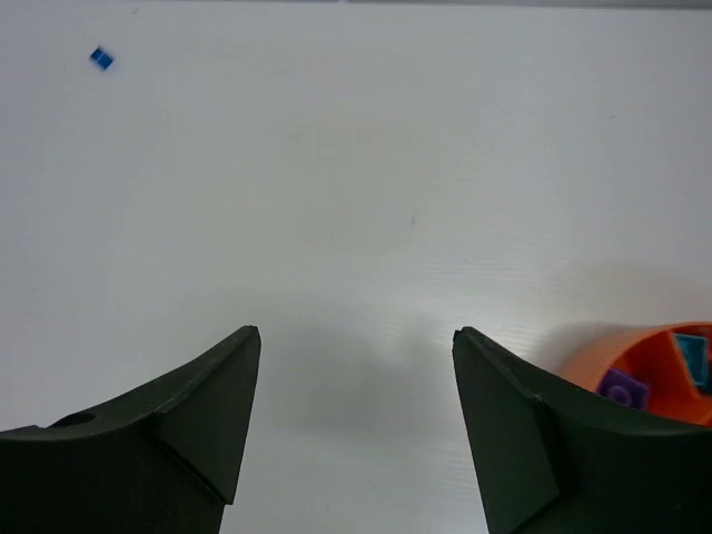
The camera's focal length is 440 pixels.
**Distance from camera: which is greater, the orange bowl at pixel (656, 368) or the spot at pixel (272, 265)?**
The spot at pixel (272, 265).

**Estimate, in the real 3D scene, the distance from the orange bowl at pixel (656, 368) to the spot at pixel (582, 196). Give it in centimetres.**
~15.2 cm.

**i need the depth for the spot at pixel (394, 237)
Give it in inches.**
~15.0 in.

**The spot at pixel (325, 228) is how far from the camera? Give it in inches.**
~15.3 in.

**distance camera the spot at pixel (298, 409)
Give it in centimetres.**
~36.3 cm.

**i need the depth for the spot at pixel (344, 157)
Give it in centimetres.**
~39.9 cm.

